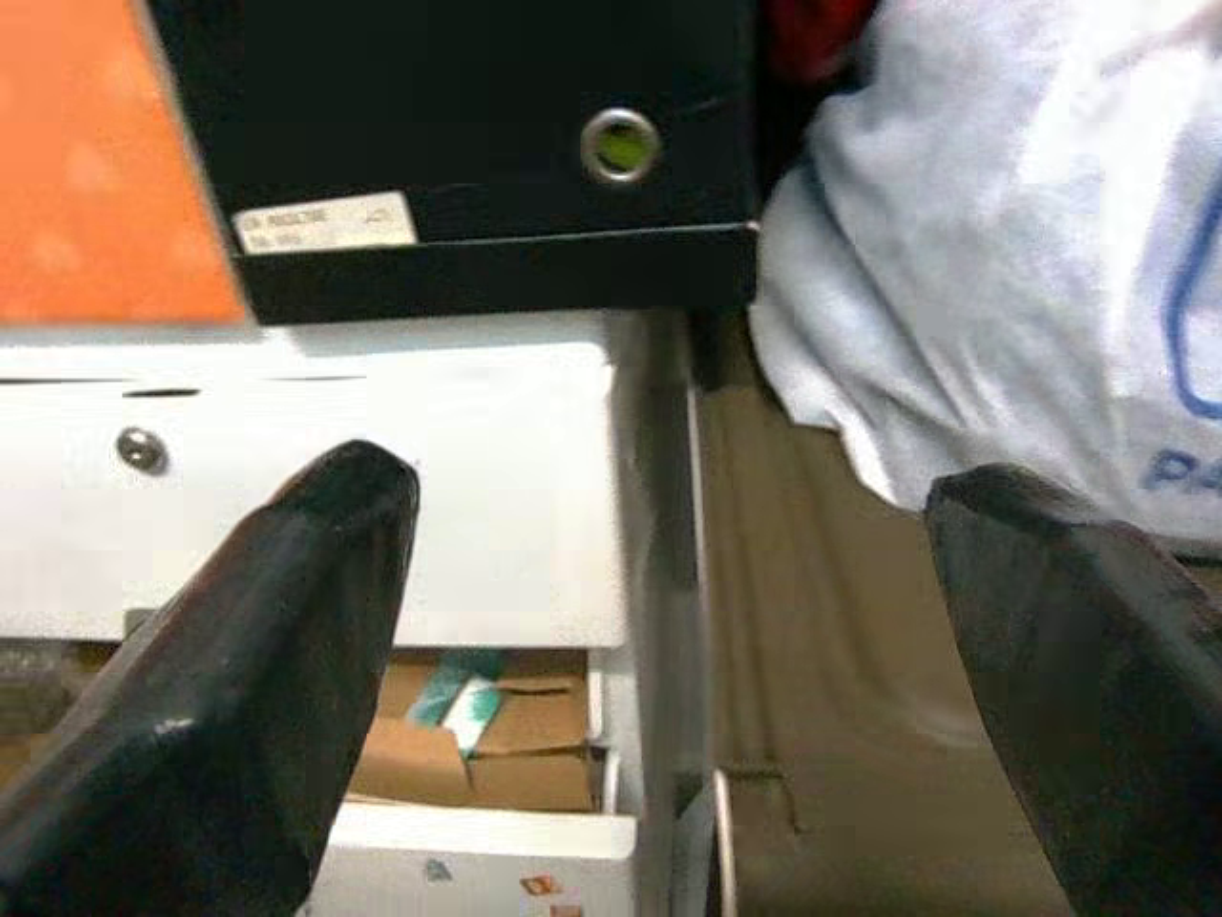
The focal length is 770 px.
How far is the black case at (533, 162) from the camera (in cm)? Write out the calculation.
Physical size ≈ 19.4 cm
Edges: (201, 162), (762, 162)
Size in the image = 762 - 201 = 561 px
Depth = focal length × physical size / size in the image = 770 × 19.4 / 561 = 26.6 cm
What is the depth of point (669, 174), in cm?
25.4
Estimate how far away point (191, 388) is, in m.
0.334
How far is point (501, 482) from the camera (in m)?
0.321
